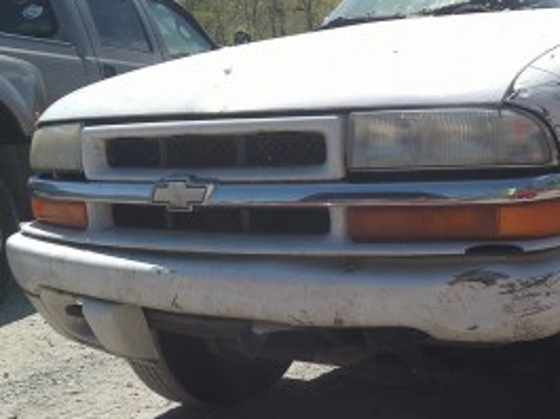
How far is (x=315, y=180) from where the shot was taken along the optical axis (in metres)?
2.36

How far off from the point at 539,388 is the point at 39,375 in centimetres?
220

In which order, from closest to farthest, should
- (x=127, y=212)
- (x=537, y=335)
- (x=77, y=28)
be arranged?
1. (x=537, y=335)
2. (x=127, y=212)
3. (x=77, y=28)

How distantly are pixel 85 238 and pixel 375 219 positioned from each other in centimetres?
102

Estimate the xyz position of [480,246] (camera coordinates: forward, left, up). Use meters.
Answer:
(2.15, -0.45, -0.08)

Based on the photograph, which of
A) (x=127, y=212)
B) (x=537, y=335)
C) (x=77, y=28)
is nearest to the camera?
(x=537, y=335)

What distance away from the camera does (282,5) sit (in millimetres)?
42005

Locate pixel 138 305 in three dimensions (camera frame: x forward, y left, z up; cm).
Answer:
(268, 37, -26)

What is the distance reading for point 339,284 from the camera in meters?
2.24

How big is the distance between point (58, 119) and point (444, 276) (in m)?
1.50

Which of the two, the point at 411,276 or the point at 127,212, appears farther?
the point at 127,212

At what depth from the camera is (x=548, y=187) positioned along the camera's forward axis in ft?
6.99

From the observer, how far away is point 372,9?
373cm

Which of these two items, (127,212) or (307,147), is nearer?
(307,147)

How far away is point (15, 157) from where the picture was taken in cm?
602

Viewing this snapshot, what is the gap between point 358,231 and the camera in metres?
2.28

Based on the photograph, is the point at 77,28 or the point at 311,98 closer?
the point at 311,98

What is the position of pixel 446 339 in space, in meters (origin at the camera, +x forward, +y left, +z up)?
(2.17, -0.38, -0.30)

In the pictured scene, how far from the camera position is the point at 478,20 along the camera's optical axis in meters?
2.92

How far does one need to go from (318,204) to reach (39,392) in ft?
7.52

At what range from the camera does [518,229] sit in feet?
7.02

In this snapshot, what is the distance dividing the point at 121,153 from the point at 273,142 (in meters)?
0.59

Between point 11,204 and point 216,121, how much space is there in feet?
11.7
